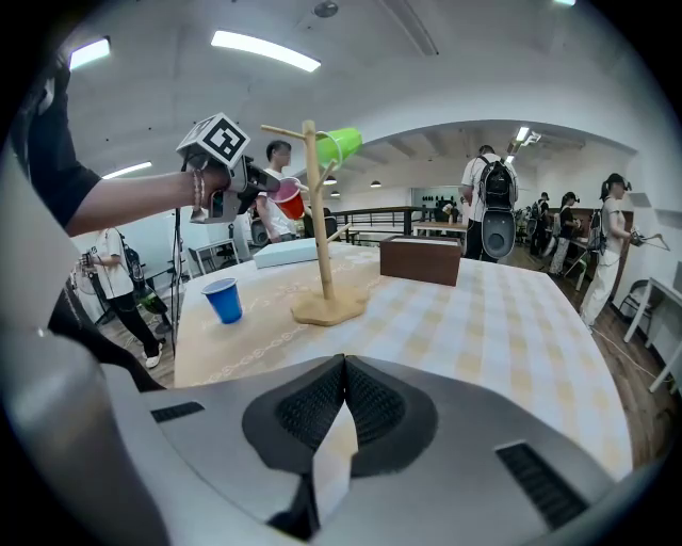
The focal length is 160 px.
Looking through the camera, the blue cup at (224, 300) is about 252 millimeters away.
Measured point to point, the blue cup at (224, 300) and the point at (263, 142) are 5827 millimeters apart.
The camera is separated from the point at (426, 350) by 189 millimeters.
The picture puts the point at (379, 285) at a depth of 388 millimeters.
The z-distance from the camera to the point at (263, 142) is 3753 millimeters.
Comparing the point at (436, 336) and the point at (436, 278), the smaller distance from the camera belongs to the point at (436, 336).
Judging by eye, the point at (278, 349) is 213 millimeters from the camera.
